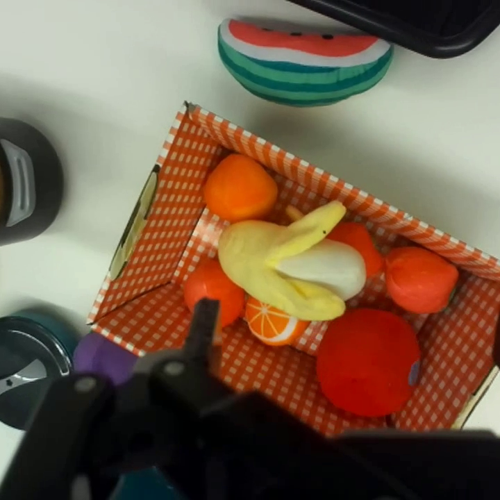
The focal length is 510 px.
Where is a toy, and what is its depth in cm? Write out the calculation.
Pixel: (367, 362)
Endpoints: (361, 416), (373, 309)
Size in the image = sqrt((373 - 361)^2 + (416 - 309)^2) = 108 px
Physical size ≈ 8.5 cm
Depth = focal length * physical size / size in the image = 510 * 8.5 / 108 = 40.1 cm
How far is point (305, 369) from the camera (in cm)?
43.6
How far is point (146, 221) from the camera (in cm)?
35.3
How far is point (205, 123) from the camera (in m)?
0.347
